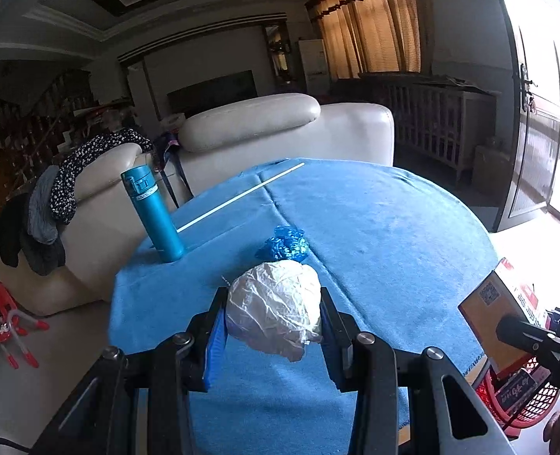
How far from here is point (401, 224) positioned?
1.554ft

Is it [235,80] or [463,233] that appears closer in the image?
[463,233]

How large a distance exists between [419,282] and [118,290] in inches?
23.92

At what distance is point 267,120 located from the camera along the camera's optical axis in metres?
0.776

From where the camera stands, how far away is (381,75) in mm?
1980

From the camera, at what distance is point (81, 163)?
2.190 ft

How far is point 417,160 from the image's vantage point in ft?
6.824

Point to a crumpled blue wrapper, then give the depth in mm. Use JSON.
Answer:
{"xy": [284, 244], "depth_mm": 398}

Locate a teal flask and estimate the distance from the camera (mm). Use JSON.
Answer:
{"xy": [153, 214], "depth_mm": 444}

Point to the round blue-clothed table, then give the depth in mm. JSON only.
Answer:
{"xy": [387, 230], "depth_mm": 468}

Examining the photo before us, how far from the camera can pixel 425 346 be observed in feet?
0.820

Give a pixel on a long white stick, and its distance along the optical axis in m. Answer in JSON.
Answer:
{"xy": [239, 196], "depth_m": 0.711}

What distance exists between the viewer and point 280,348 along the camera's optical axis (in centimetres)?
9.4

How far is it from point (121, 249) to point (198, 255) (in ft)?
2.130

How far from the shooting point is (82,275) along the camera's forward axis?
913 mm

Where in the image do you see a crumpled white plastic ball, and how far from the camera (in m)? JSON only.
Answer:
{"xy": [276, 310], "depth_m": 0.094}

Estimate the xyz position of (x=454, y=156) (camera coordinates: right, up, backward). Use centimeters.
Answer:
(147.5, 60.3, -155.5)

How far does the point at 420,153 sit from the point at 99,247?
2.599 m

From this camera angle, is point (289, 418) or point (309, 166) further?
point (309, 166)

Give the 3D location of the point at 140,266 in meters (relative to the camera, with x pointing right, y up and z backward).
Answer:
(-0.339, -0.095, -0.507)

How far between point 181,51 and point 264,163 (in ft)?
14.828

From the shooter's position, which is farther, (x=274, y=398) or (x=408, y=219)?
(x=408, y=219)

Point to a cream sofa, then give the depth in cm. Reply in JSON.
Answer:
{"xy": [270, 136], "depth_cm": 83.0}
